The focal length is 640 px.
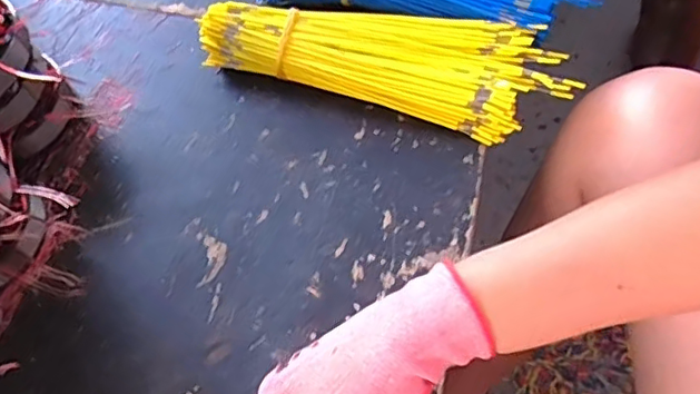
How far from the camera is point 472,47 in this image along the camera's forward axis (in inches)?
18.43

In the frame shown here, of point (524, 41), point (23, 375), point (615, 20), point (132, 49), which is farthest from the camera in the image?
point (615, 20)

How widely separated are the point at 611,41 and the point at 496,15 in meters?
0.828

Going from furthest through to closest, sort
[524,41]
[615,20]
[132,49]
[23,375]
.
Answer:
1. [615,20]
2. [132,49]
3. [524,41]
4. [23,375]

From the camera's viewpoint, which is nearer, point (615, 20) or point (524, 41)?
point (524, 41)

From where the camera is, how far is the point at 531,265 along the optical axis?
31.8cm

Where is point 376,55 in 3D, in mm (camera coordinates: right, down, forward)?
(19, -105, 467)

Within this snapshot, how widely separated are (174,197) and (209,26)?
133 millimetres

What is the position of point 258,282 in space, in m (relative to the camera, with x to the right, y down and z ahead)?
(-0.061, 0.055, 0.428)

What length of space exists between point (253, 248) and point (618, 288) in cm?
23.0

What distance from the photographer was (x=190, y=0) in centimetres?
54.6

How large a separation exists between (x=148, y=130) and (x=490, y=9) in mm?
276

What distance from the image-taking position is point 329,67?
1.531ft

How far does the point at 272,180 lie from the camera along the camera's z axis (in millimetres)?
462

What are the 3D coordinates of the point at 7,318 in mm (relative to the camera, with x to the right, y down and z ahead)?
(-232, 81, 431)

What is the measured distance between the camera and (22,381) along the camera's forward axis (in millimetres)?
402

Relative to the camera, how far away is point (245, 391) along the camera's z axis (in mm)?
395

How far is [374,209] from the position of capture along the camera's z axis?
44.3cm

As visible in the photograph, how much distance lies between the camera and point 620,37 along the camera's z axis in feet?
3.937

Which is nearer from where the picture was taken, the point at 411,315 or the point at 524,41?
the point at 411,315

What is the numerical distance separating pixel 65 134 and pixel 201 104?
0.109 metres

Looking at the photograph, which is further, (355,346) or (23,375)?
(23,375)

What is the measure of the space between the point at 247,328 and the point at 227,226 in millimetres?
74
